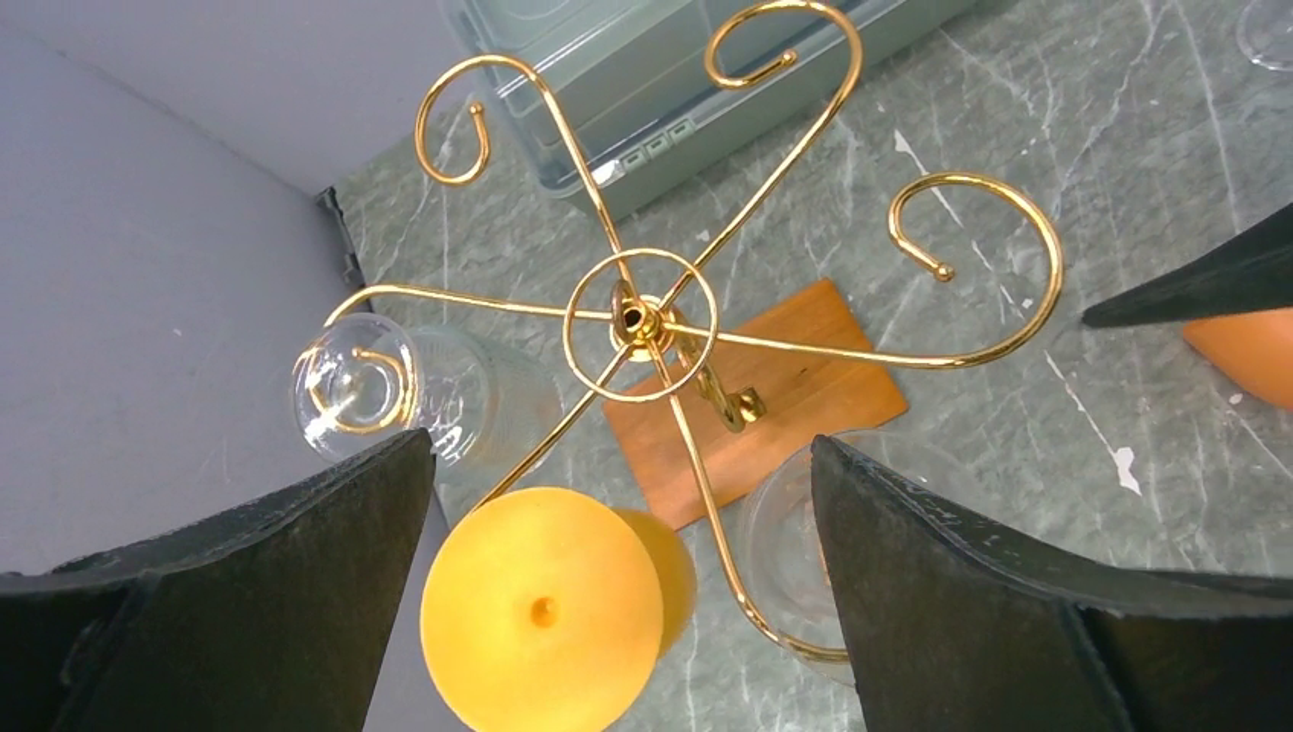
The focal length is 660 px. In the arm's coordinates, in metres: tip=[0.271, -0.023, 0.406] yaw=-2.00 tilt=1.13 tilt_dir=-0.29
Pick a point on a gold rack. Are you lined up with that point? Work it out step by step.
Gold rack: at (653, 331)
Where the gripper would land, going straight down: (780, 499)
Error right in the image ≈ -0.013 m
Error up in the image ≈ 0.049 m
Image right, in the arm's axes = (cos(yaw), sin(yaw)) = (cos(-2.00), sin(-2.00)) = (-0.416, -0.909)
Image up, in the arm's axes = (-sin(yaw), cos(yaw)) = (0.909, -0.416)
Move = error right × image right + error up × image up = -0.013 × (-0.416, -0.909) + 0.049 × (0.909, -0.416) = (0.050, -0.009) m
Target = tip + move = (0.271, -0.023) + (0.050, -0.009) = (0.321, -0.032) m
Length of the move = √(0.050² + (-0.009)²) = 0.051 m
Lined up (within 0.02 m)? 0.051 ≥ 0.02, so no
